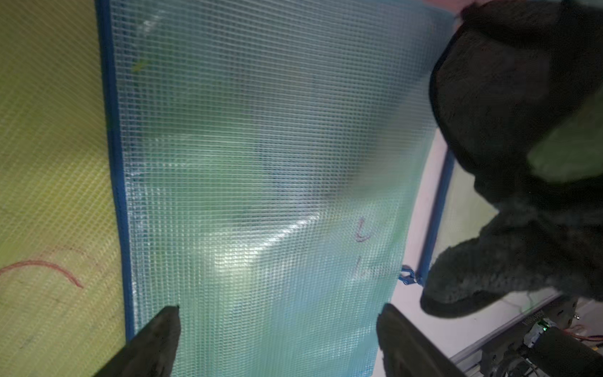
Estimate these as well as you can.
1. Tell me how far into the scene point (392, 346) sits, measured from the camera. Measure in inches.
The depth is 3.5 in.
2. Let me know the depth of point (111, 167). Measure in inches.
5.3 in.
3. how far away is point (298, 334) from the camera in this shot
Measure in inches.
Looks like 9.1 in.
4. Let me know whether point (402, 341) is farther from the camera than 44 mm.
yes
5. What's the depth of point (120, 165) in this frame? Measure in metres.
I'd estimate 0.136 m.
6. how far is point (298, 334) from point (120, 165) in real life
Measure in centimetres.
About 20.0 cm apart.
